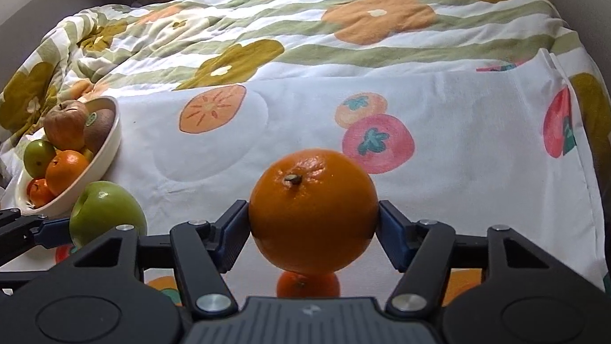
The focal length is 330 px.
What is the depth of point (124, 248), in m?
0.074
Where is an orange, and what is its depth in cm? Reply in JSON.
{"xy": [312, 210], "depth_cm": 11.7}
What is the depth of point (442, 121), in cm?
26.3
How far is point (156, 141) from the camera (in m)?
0.347
